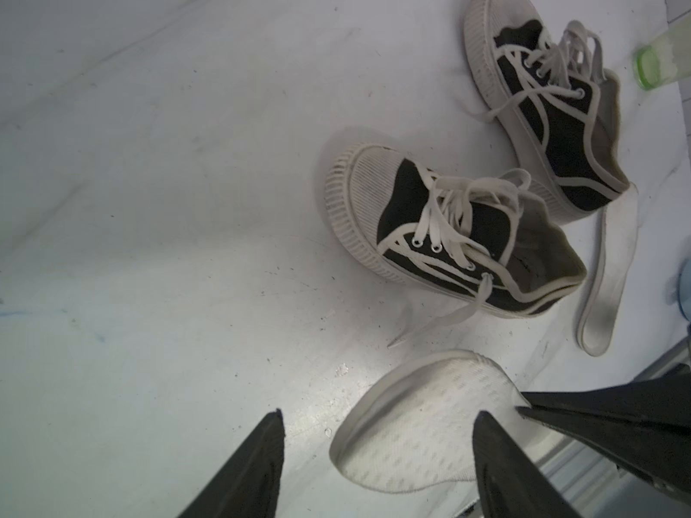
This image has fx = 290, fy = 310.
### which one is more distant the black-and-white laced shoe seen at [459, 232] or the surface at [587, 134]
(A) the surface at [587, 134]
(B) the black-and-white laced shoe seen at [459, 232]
A

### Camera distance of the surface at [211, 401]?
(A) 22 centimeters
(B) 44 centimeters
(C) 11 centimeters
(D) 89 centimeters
A

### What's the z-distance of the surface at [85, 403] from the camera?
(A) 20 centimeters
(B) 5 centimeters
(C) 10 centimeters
A

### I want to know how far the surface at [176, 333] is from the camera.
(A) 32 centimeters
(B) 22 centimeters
B

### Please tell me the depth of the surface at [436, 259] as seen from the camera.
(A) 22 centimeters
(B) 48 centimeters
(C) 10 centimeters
A

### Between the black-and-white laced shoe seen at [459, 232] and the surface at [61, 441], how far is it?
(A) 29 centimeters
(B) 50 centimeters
A

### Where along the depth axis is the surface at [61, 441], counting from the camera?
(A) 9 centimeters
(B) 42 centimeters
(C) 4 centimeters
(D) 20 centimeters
D

